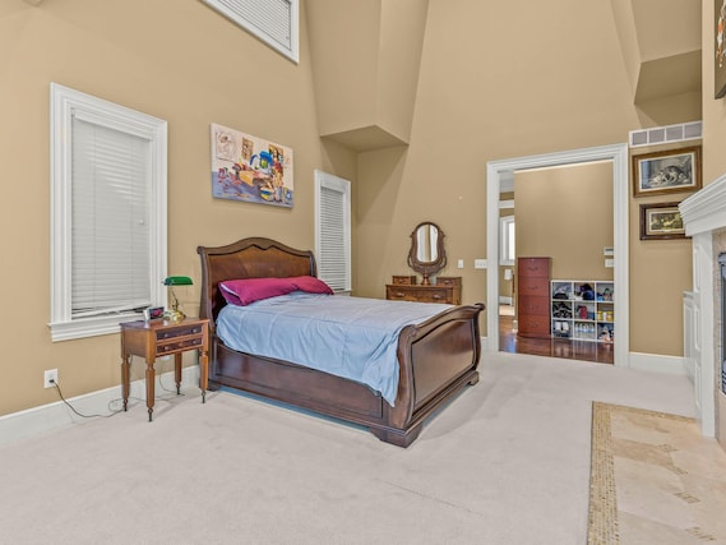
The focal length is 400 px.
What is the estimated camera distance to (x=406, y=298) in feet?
18.2

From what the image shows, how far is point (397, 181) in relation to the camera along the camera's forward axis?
588 cm

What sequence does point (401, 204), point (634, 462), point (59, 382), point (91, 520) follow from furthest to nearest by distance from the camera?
point (401, 204) > point (59, 382) > point (634, 462) > point (91, 520)

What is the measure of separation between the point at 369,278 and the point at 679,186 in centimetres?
385

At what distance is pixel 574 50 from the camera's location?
4605 mm

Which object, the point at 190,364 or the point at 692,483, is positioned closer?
the point at 692,483

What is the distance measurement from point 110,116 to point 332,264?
3210 millimetres

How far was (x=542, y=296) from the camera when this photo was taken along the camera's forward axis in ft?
21.3

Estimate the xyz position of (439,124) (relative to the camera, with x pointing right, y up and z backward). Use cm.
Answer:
(104, 202, -552)

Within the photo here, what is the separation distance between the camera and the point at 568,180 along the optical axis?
6.54 metres

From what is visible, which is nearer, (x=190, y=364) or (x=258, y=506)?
(x=258, y=506)

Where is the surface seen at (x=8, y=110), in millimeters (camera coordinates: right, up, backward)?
(-2294, 1048, -2600)

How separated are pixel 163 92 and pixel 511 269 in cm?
812

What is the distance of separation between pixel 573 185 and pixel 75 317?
6745 millimetres

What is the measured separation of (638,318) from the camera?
441 centimetres

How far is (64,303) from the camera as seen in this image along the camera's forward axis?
9.35 ft

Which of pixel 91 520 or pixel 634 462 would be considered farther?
pixel 634 462

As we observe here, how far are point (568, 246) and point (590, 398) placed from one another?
12.1 feet

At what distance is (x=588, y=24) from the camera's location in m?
4.51

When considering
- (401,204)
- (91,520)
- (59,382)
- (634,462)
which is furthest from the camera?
(401,204)

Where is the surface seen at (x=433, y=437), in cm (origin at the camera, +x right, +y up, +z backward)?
(46, -107, -264)

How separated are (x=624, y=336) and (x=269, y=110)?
4.68 meters

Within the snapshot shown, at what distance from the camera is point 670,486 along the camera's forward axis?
2.05 meters
